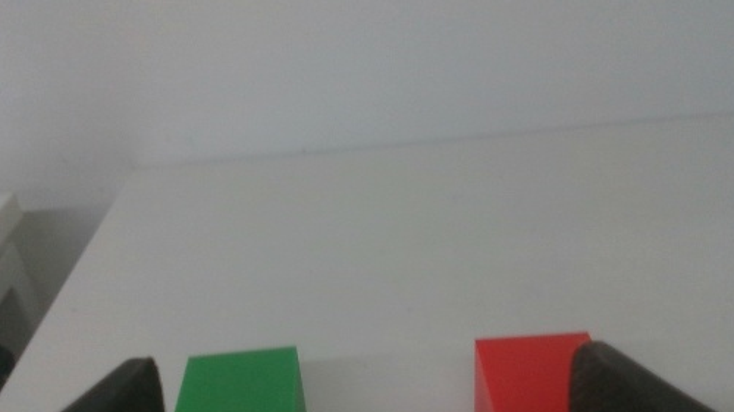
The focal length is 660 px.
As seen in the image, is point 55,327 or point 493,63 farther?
point 493,63

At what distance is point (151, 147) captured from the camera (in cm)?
65.2

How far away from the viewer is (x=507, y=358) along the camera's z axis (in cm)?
28.8

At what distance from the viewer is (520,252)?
0.459 m

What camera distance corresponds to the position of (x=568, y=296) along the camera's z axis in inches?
16.04

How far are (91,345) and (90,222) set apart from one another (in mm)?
307

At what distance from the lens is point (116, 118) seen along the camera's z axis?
0.637m

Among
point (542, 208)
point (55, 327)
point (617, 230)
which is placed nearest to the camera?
point (55, 327)

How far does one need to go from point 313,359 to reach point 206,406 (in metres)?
0.107

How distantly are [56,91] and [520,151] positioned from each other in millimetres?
435

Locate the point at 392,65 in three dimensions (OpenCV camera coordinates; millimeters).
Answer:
(24, -130, 619)

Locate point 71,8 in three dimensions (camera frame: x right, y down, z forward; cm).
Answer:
(-26.0, -17.4, 59.2)

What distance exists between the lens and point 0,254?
61.5 centimetres

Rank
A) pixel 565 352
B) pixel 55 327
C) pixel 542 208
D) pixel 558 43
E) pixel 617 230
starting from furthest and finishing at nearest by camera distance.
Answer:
pixel 558 43 → pixel 542 208 → pixel 617 230 → pixel 55 327 → pixel 565 352

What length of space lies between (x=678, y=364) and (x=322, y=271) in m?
0.229

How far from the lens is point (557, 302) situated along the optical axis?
404 mm

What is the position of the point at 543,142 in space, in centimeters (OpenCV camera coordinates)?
(16.6, -5.9, 62.8)

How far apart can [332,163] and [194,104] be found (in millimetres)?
142

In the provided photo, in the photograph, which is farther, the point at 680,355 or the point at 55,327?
the point at 55,327

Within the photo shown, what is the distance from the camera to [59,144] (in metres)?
0.649

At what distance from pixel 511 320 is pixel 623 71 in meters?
0.335

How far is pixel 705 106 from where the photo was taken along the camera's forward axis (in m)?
0.639
